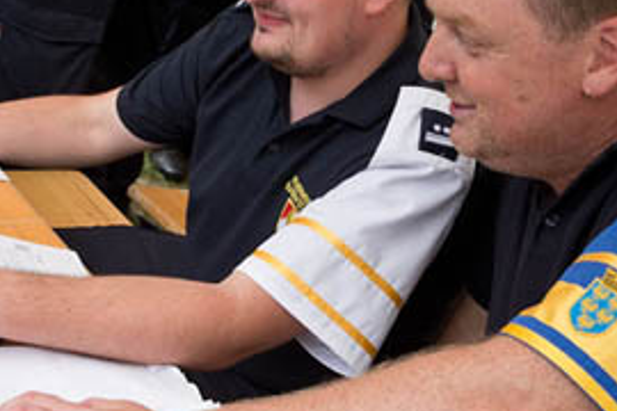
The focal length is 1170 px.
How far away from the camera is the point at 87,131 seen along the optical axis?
2043 mm

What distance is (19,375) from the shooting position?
1209mm

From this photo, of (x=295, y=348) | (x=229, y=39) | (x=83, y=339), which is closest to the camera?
(x=83, y=339)

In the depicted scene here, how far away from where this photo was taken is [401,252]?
1481mm

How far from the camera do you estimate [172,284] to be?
1379mm

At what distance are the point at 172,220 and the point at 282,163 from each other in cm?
90

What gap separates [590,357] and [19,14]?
6.47 ft

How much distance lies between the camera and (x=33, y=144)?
1.96 metres

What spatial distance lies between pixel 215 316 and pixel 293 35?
0.51 metres

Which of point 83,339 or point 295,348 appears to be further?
point 295,348

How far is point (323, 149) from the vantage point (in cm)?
169

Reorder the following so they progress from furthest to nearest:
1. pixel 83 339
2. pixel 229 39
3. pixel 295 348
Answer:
pixel 229 39 > pixel 295 348 > pixel 83 339

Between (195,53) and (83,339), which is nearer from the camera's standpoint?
(83,339)

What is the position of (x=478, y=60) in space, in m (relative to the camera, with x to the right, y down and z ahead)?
(0.19, -0.16, 1.30)

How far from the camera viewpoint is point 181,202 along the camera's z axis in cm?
270

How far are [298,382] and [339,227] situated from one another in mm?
294

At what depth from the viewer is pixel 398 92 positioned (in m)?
1.66

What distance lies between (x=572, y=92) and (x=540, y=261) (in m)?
0.20

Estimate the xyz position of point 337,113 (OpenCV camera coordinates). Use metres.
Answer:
(0.04, -0.13, 1.67)

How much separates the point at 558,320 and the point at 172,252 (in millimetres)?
1000

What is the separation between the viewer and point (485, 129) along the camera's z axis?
1325 mm

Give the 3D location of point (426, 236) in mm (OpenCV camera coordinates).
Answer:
(149, 39, 1507)
